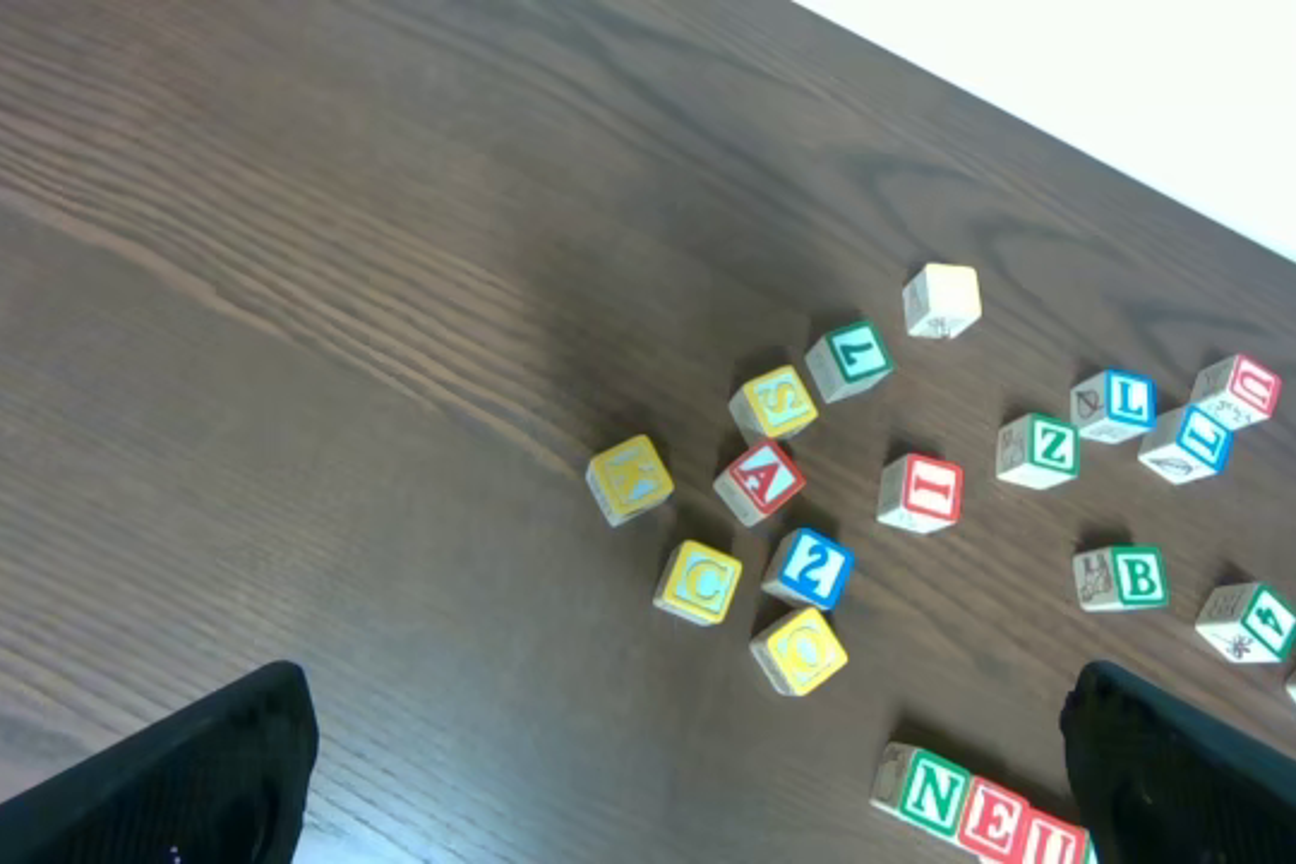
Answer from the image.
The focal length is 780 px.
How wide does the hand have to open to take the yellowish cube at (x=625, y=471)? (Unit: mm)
33
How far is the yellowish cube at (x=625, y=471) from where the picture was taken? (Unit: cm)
36.3
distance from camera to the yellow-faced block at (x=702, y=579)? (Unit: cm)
35.5
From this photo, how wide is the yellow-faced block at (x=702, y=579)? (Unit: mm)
32
